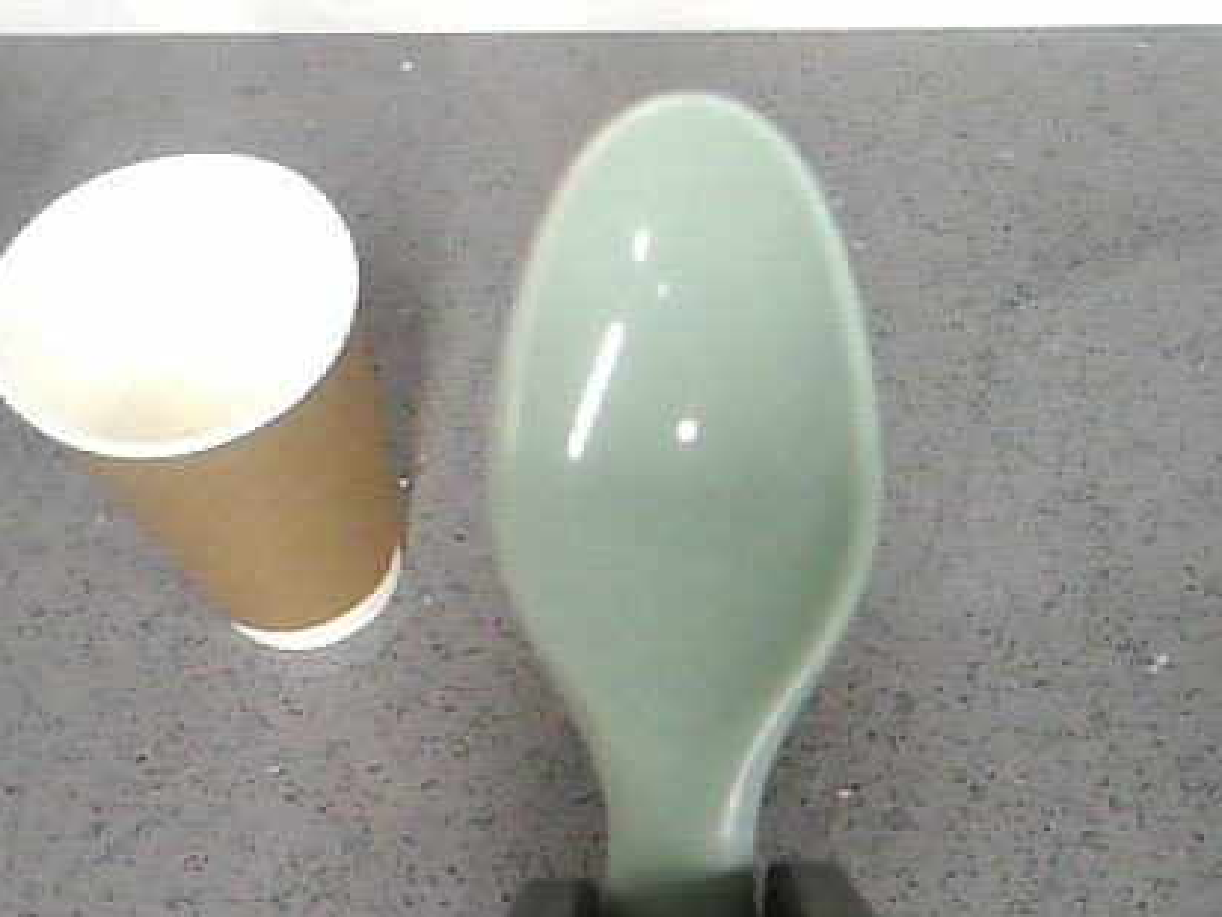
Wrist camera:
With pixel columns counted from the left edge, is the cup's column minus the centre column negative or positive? negative
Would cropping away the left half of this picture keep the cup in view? no
